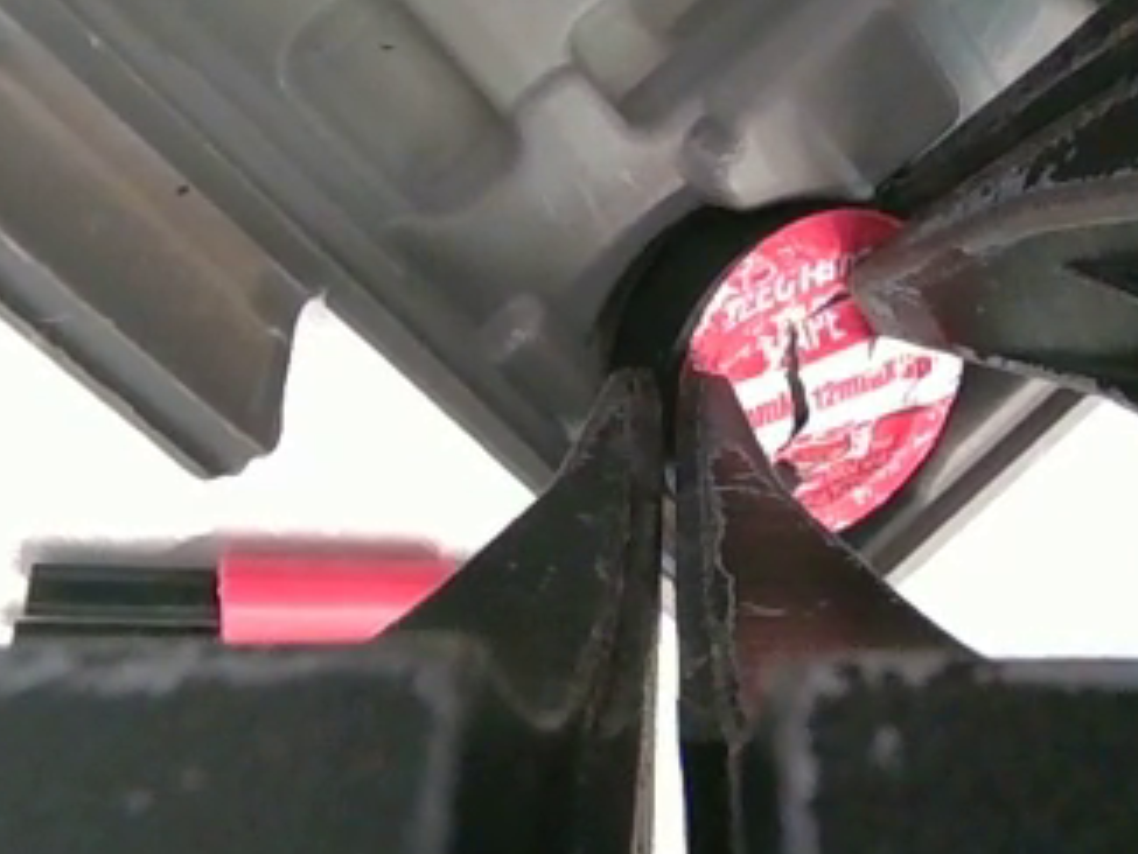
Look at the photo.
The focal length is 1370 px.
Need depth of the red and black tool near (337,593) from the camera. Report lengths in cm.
Approx. 16.1 cm.
